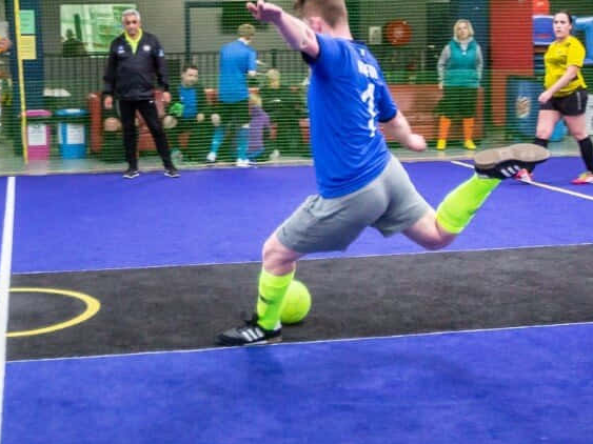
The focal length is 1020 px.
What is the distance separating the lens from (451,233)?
5.45 m

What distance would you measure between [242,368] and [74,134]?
10.5 meters

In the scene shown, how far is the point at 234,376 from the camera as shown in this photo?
16.2ft

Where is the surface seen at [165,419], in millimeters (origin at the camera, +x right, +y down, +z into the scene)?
(-558, 837, 4349)

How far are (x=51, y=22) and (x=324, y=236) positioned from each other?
52.9 feet

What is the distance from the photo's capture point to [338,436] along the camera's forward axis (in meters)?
4.17

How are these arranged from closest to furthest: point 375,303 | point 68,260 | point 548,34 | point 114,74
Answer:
point 375,303 < point 68,260 < point 114,74 < point 548,34

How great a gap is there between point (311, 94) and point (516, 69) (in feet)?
40.6

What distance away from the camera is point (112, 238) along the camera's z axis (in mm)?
8504

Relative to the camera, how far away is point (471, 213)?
17.6ft

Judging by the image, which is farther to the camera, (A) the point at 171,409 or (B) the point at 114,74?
(B) the point at 114,74

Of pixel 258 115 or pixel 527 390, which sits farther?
pixel 258 115

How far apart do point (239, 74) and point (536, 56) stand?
6215 millimetres

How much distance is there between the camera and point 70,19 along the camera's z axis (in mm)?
20146

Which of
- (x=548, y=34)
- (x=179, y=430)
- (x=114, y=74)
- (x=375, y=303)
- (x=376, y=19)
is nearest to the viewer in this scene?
(x=179, y=430)

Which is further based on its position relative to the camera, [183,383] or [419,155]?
[419,155]

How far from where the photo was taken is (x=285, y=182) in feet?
39.5

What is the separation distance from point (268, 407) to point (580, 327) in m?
2.11

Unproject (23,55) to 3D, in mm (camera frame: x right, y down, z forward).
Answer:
(-3824, -2339, 13957)

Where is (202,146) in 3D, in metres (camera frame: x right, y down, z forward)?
(-1.37, -1.10, 14.71)

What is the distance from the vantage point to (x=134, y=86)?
12468 mm

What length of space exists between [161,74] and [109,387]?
8308 mm

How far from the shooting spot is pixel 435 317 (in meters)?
5.99
